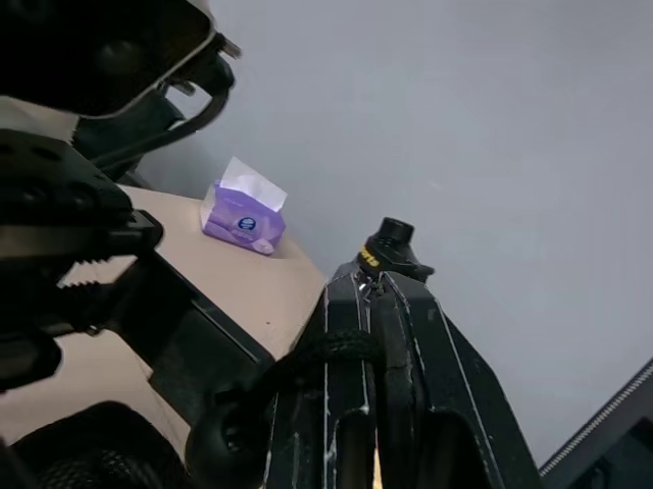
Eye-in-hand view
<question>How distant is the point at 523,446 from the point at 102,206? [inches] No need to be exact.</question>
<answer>Approx. 4 in</answer>
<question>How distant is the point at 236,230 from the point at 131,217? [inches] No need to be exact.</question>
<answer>Approx. 21 in</answer>
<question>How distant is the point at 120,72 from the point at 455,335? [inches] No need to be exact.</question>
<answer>Approx. 4 in</answer>
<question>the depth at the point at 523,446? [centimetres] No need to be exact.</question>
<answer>Approx. 6 cm</answer>
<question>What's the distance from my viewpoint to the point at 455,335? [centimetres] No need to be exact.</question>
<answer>Approx. 7 cm</answer>
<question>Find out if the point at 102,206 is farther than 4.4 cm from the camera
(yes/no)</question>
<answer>Yes</answer>
